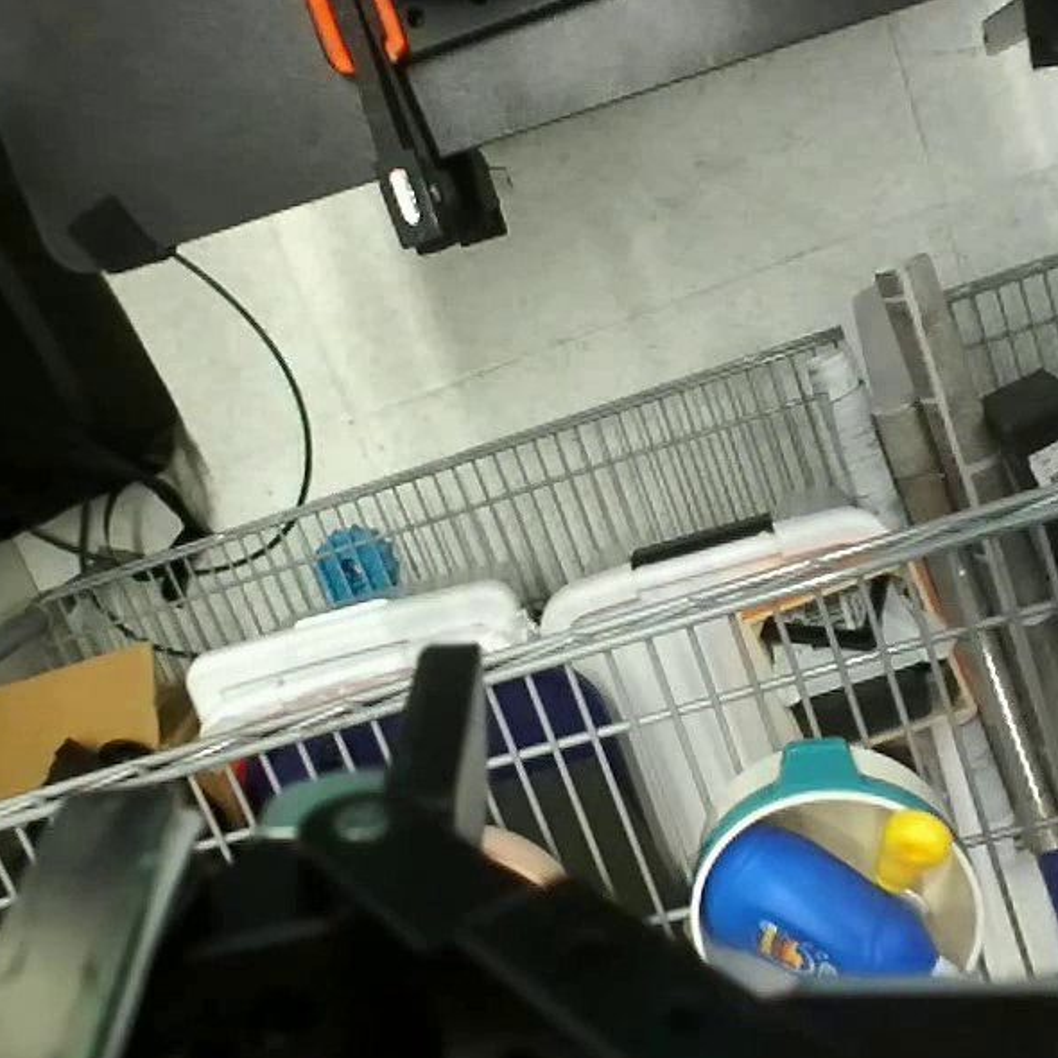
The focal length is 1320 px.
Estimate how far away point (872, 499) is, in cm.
112.2
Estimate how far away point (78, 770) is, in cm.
106.7
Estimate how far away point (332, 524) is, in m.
1.348
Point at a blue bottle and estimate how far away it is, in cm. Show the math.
Location: (793, 910)
Opposite edges: (710, 869), (938, 961)
Apparent size = √((938 - 710)² + (961 - 869)²) = 246 px
True size ≈ 10.2 cm
Depth = focal length · true size / apparent size = 1320 · 10.2 / 246 = 54.7 cm
